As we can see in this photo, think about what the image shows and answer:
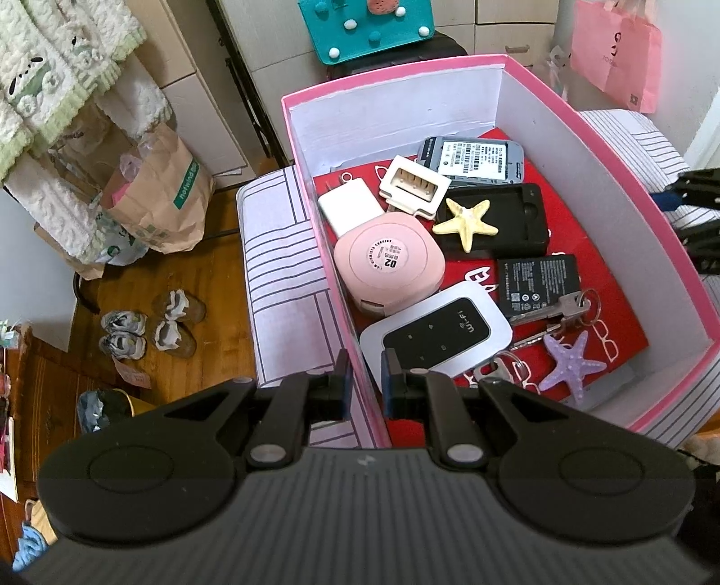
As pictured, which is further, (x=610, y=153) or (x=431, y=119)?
(x=431, y=119)

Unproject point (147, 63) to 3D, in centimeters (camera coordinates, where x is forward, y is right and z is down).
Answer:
(71.3, -66.5, -66.9)

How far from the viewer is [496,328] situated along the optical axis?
21.2 cm

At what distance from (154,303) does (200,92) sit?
2.513 ft

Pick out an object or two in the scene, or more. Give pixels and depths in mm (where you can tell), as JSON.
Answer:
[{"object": "pink box", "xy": [603, 149], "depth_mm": 175}, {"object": "paper bag", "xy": [157, 193], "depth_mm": 798}, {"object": "pink round case", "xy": [389, 263], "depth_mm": 236}, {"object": "yellow starfish", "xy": [468, 218], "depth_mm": 241}, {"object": "white Wi-Fi router", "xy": [436, 335], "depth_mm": 218}, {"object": "pink bag", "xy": [612, 49]}]

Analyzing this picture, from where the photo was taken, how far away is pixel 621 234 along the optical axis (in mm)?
185

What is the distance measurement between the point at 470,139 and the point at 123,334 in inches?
48.57

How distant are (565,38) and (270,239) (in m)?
1.235

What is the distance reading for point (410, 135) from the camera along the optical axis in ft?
0.961

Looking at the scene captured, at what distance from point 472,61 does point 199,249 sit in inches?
47.42

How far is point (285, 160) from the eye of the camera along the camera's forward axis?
3.739 ft

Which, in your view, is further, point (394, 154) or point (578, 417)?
point (394, 154)

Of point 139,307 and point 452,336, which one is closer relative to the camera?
point 452,336

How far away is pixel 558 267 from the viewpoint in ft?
0.718

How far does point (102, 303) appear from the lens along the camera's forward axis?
3.736 ft

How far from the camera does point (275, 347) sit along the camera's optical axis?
0.826 feet

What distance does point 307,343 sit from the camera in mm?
250

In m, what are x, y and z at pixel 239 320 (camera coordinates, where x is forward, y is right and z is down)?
(1.021, -0.395, 0.132)
